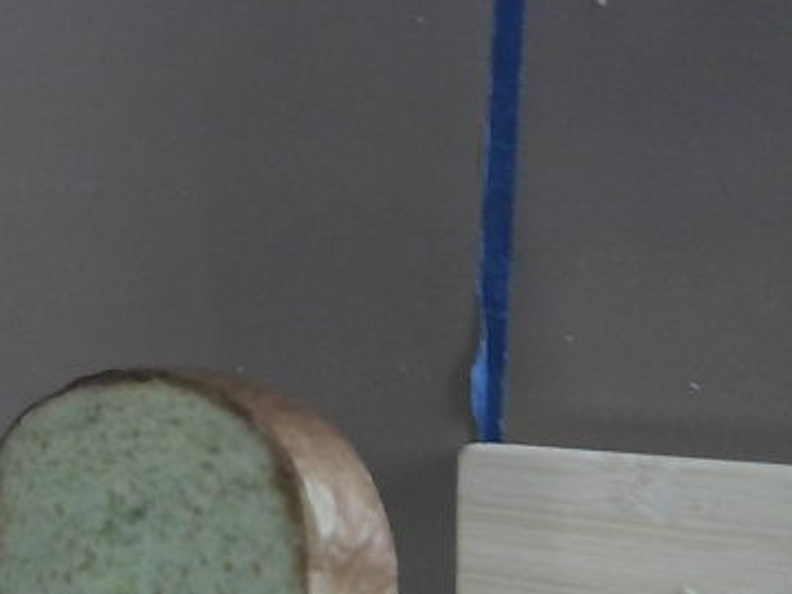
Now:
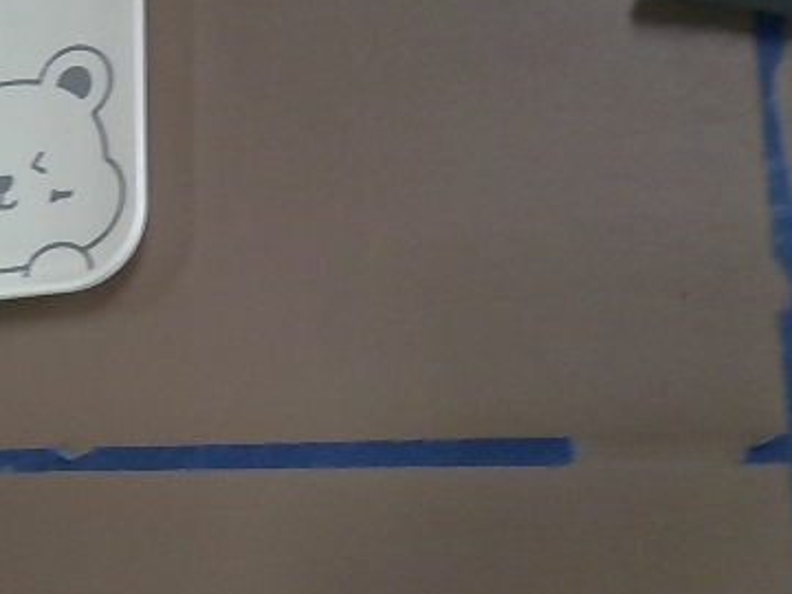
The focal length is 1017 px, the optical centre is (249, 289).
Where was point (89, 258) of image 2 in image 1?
out of view
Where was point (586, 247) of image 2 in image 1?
out of view
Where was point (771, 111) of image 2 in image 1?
out of view
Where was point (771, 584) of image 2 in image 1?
out of view
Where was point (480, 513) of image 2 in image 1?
out of view
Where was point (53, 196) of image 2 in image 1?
out of view
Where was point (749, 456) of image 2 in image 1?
out of view
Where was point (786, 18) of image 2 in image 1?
out of view
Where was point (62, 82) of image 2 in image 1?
out of view
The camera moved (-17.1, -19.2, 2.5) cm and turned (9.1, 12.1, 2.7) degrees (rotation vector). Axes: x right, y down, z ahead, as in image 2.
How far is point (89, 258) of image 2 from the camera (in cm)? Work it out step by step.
Same point in image 1: out of view, so can't triangulate
Depth ≈ 42.5 cm
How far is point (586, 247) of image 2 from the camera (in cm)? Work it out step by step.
Same point in image 1: out of view, so can't triangulate
Depth ≈ 36.4 cm
